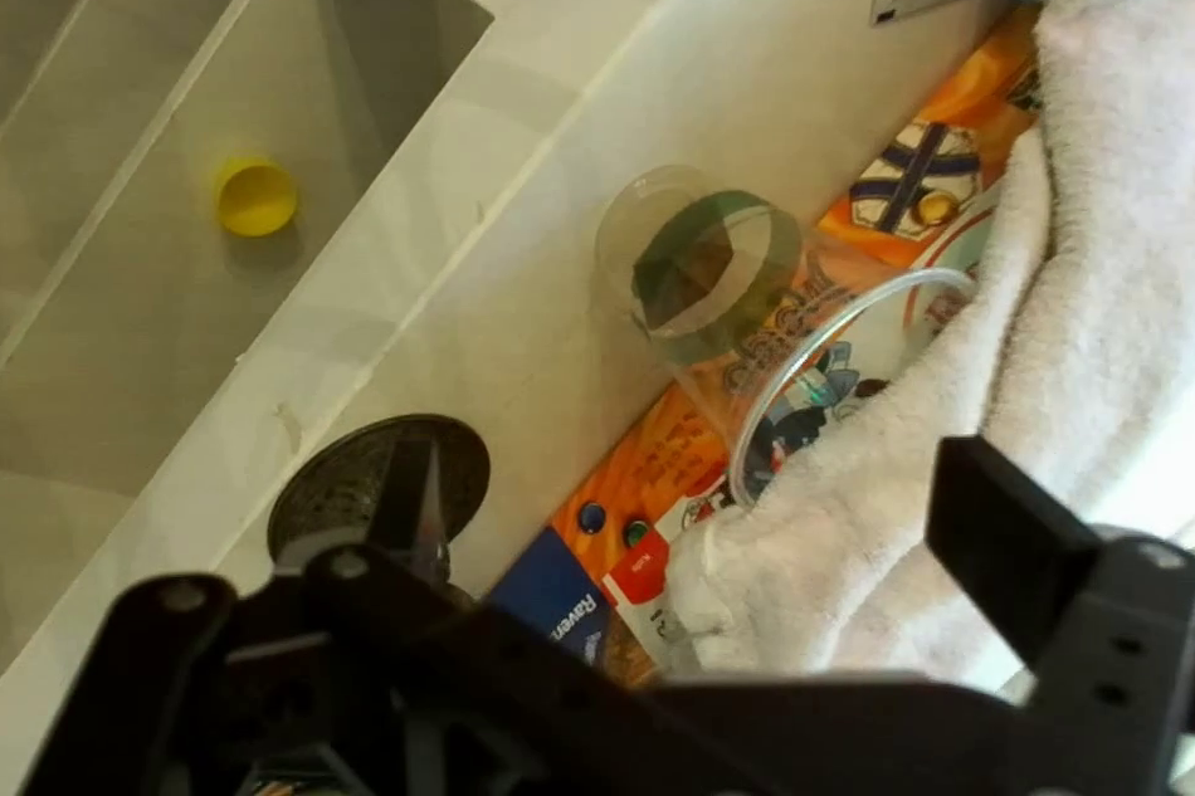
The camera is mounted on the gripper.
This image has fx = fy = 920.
> The yellow cup: how wide? Roughly is fine.
0.06 meters
> Which lies at the greater depth: the yellow cup or the white towel?
The yellow cup
> What is the Euclidean distance between the white towel at [1161, 175] and the yellow cup at [255, 190]? Roughly is fine.
0.55 meters
